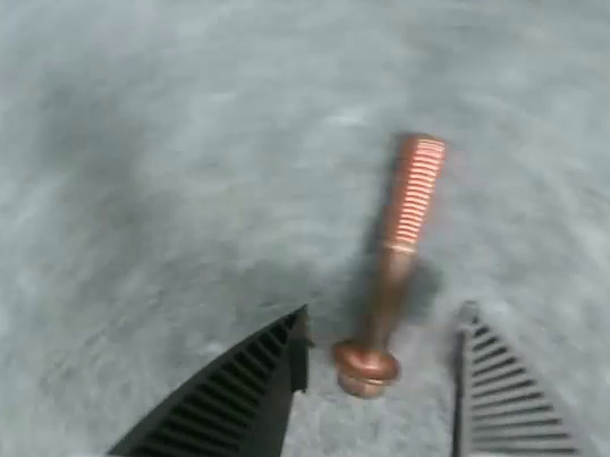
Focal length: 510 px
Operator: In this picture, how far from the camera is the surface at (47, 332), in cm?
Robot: Approx. 20.1 cm
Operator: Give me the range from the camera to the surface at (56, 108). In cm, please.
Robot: Approx. 16.8 cm
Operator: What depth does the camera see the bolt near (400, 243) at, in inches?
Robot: Approx. 5.6 in
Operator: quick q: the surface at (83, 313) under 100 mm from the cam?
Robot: No
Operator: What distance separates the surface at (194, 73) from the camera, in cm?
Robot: Approx. 14.8 cm
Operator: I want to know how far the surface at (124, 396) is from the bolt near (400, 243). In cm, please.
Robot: Approx. 12.7 cm
